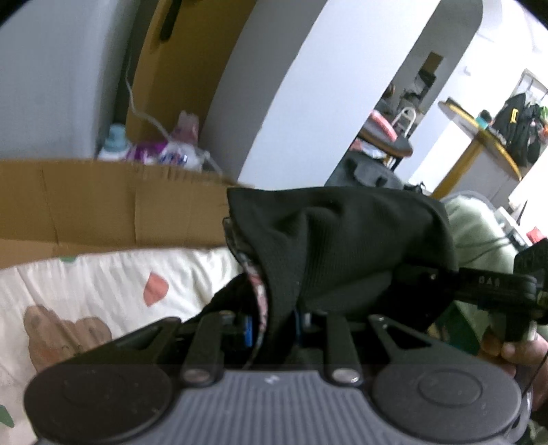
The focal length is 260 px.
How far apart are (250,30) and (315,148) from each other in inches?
13.19

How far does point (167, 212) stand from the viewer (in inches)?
19.73

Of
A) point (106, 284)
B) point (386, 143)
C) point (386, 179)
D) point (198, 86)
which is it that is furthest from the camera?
point (386, 179)

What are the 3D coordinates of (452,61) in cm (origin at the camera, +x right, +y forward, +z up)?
(224.5, 191.1, 222.1)

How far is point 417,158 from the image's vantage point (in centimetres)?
172.8

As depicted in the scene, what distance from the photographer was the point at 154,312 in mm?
452

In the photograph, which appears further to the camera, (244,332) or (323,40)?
(323,40)

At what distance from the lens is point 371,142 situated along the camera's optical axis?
732 mm

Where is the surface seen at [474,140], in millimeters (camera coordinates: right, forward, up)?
(980, 851, 483)

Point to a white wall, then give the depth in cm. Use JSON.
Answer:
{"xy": [308, 86], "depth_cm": 41.3}

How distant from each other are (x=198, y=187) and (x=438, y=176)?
193.2 centimetres

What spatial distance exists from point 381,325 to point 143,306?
48.5cm

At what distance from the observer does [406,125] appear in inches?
73.16

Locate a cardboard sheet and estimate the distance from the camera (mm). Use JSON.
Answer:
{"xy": [103, 205], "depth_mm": 433}

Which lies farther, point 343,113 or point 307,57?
point 343,113

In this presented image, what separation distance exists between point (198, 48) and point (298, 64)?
0.36 metres

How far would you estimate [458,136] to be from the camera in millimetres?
1431

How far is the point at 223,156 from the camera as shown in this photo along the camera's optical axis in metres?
0.54

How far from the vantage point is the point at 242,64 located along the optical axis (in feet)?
1.52

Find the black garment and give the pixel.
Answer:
(343, 240)
